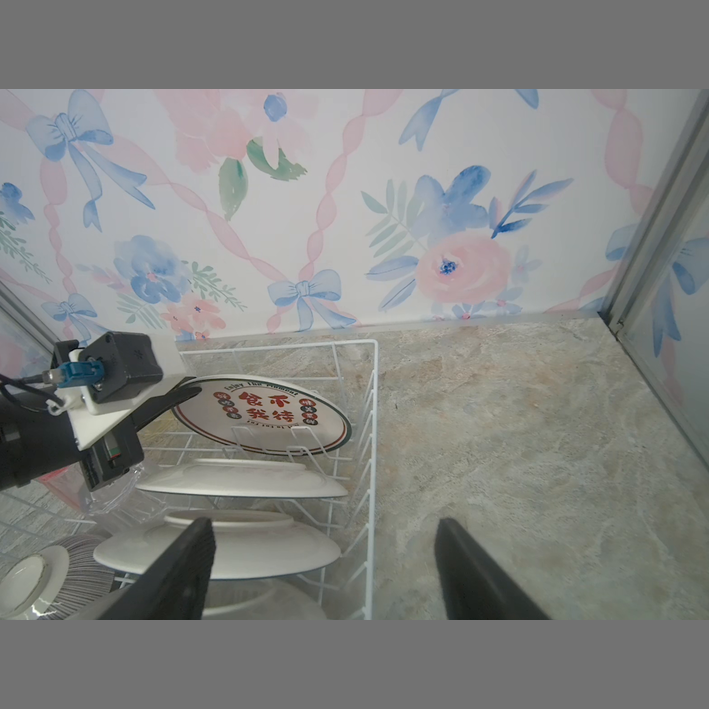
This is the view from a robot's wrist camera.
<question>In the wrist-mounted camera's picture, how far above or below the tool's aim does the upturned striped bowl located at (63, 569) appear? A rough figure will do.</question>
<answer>Down 0.23 m</answer>
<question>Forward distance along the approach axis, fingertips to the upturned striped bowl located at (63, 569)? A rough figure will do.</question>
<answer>About 0.13 m</answer>
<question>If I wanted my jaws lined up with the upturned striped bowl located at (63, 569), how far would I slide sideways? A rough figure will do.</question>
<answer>Left 0.26 m</answer>
